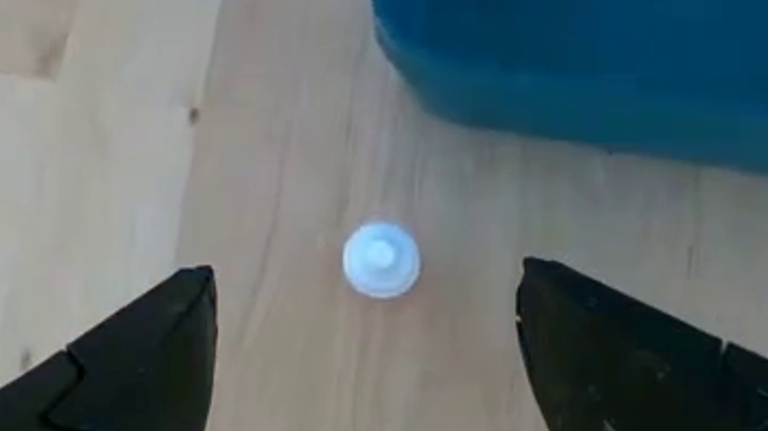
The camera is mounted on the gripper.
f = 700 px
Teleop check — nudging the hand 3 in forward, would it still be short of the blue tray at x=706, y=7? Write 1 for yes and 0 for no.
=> 1
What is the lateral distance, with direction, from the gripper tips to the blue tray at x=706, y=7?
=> 4.1 in to the right or so.
